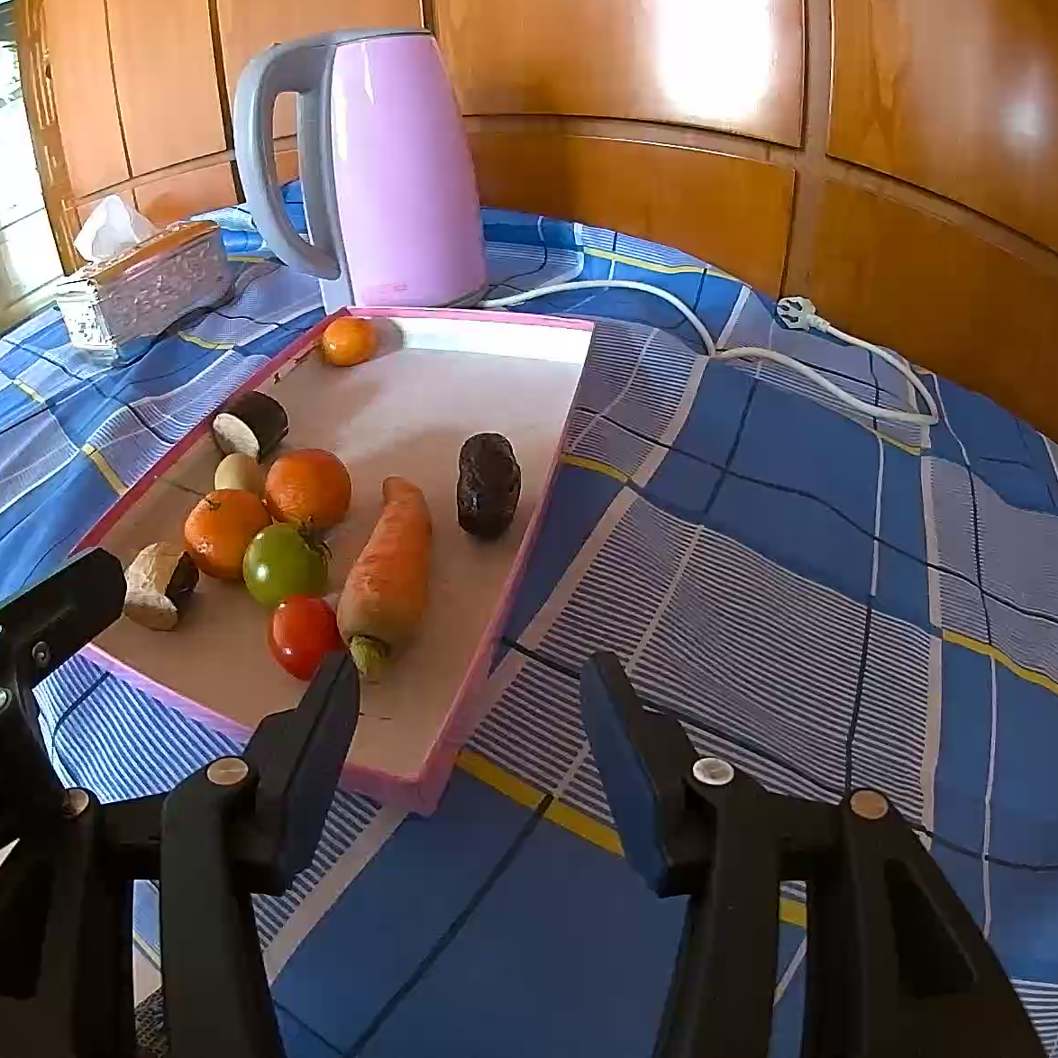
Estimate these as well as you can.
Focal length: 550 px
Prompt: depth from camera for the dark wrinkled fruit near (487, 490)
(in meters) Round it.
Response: The dark wrinkled fruit near (487, 490) sits about 0.21 meters away.

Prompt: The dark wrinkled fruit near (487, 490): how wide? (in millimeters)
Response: It measures about 25 millimeters.

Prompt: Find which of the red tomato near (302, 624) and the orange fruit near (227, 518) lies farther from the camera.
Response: The orange fruit, I'd say.

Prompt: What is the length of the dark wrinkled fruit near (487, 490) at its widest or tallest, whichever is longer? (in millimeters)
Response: I'd say 43 millimeters.

